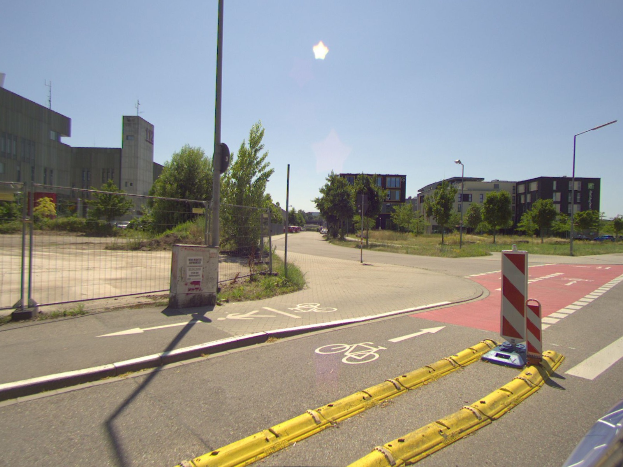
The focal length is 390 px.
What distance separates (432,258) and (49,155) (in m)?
84.5

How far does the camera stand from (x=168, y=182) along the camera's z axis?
119ft

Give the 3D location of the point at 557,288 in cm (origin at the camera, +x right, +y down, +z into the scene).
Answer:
(682, 146, 1096)

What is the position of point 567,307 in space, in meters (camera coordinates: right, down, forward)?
(5.28, 1.47, 8.17)

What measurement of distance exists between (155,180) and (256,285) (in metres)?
32.0

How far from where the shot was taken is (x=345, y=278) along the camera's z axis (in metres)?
12.1

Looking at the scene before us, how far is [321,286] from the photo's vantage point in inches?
399

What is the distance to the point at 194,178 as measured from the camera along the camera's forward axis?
120ft

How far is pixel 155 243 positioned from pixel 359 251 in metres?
12.7

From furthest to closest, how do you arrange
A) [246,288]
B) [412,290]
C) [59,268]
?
[59,268] > [412,290] > [246,288]

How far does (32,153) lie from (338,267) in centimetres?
8190

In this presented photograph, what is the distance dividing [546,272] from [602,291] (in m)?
5.18

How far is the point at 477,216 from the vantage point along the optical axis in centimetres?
7133

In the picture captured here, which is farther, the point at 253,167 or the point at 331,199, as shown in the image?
the point at 331,199

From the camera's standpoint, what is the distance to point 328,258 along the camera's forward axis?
1959 centimetres

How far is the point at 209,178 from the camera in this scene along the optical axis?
37.8m

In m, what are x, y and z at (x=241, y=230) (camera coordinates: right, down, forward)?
(-3.68, -0.13, 20.36)

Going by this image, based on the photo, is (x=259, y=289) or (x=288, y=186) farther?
(x=288, y=186)

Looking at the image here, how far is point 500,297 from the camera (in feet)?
30.8

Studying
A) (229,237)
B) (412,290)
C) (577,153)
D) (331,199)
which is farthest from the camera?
(331,199)

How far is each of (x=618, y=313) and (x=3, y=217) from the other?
181ft

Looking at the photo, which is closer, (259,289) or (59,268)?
(259,289)

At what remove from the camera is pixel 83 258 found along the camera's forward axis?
15.5 meters
